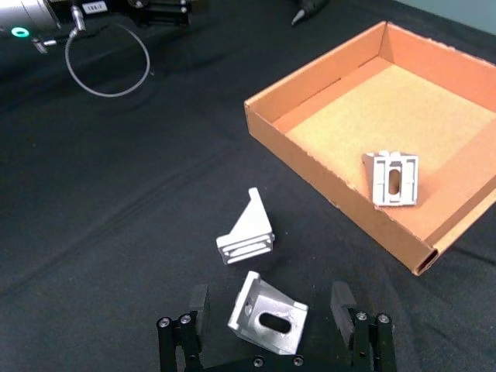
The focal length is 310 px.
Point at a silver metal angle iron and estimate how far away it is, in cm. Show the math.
Position in the image: (267, 319)
Edge pixels: (257, 345), (281, 292)
Size in the image = √((281 - 257)² + (345 - 292)²) = 58 px
Physical size ≈ 3.7 cm
Depth = focal length × physical size / size in the image = 310 × 3.7 / 58 = 19.8 cm
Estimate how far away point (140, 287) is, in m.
0.238
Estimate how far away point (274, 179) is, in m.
0.284
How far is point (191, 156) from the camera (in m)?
0.312
